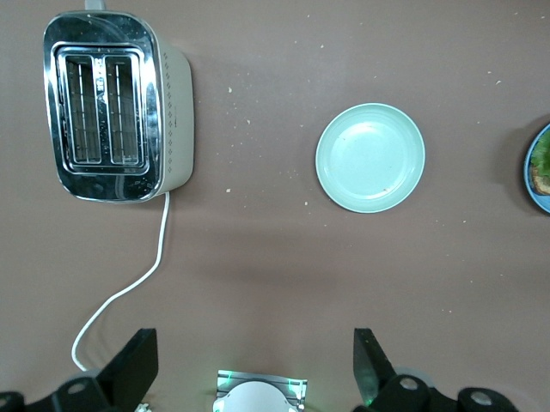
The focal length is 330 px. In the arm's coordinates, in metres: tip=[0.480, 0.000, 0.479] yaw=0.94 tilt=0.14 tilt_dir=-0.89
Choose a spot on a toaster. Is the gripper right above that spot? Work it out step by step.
Toaster: pixel (119, 89)
Spot straight below the gripper: (281, 185)
Error right in the picture ≈ -0.214 m
Error up in the picture ≈ 0.162 m
Picture right, in the arm's axes = (cos(yaw), sin(yaw)) = (cos(0.94), sin(0.94)) = (0.590, 0.808)
Picture up, in the arm's axes = (-sin(yaw), cos(yaw)) = (-0.808, 0.590)
Move = error right × picture right + error up × picture up = -0.214 × (0.590, 0.808) + 0.162 × (-0.808, 0.590) = (-0.257, -0.077) m
Target = tip + move = (0.480, 0.000) + (-0.257, -0.077) = (0.223, -0.077) m
Distance to move = √((-0.257)² + (-0.077)²) = 0.268 m
Lined up (within 0.02 m)? 0.268 ≥ 0.02, so no
